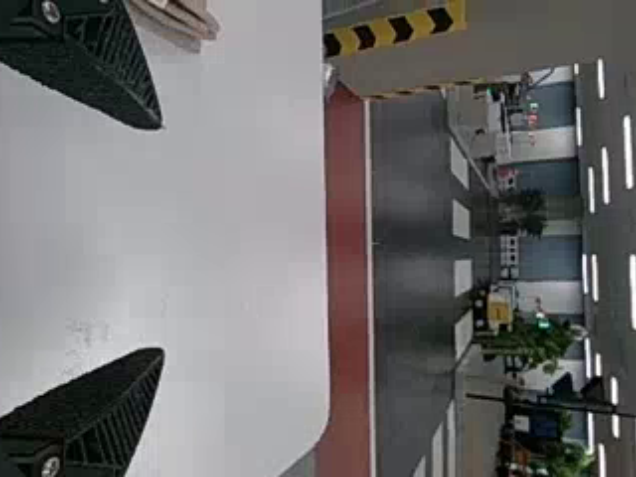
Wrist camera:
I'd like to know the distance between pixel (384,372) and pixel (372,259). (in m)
0.904 m
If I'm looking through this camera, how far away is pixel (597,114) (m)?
9.677 m
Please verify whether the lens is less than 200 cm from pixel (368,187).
no
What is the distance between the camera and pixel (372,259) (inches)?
125.5 in
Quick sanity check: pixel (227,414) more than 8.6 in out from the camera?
yes
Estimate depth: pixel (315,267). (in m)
0.503 m
